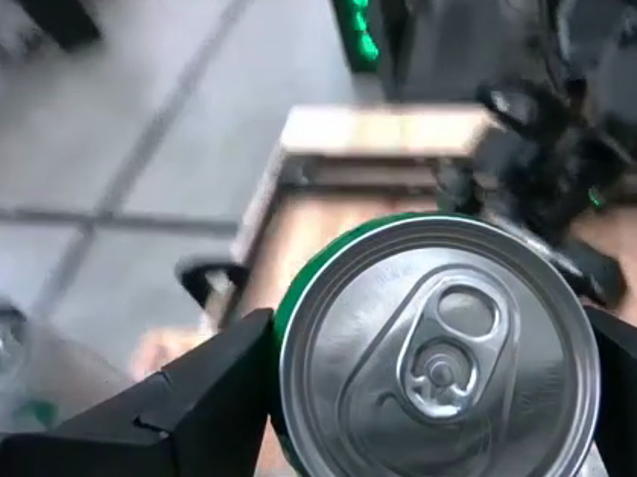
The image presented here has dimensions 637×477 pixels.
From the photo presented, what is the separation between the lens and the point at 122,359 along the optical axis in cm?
173.3

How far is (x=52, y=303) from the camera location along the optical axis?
6.563ft

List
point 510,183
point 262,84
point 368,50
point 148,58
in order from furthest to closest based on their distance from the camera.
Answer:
point 148,58, point 262,84, point 368,50, point 510,183

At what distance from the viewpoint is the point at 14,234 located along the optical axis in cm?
234.3

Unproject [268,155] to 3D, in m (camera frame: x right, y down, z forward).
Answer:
(-0.210, -0.362, 2.205)

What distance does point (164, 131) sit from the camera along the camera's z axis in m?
2.536

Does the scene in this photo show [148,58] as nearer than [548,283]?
No

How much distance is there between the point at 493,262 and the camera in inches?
3.68

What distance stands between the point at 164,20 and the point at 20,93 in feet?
3.203

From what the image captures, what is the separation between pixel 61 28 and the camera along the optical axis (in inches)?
125.22

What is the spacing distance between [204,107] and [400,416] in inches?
103.98

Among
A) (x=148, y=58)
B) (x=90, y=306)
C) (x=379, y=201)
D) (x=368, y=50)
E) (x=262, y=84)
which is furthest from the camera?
(x=148, y=58)

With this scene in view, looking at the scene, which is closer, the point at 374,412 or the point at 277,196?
the point at 374,412

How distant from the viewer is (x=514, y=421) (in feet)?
0.279

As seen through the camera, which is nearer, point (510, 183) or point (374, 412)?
point (374, 412)

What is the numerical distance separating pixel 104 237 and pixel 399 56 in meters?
1.457

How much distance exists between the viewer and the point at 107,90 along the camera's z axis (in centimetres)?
294.6

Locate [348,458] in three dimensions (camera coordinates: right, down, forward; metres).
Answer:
(0.006, 0.039, 0.086)

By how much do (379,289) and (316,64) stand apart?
260.5cm

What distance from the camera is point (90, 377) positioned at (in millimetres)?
261

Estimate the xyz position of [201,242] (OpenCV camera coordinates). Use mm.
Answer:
(-445, 16, 1982)

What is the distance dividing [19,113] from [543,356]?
11.609ft

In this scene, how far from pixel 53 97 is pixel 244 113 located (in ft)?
4.382
